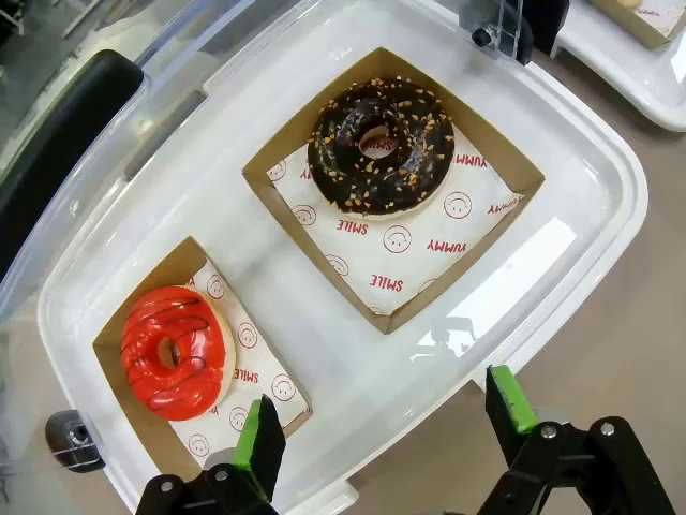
the surface at 440,330 ↔ the surface at 374,85 distance (mm) = 166
distance camera to the surface at 440,330 (mm) = 231
estimated 3D distance, the surface at 376,132 to the surface at 459,87 (mm) = 74
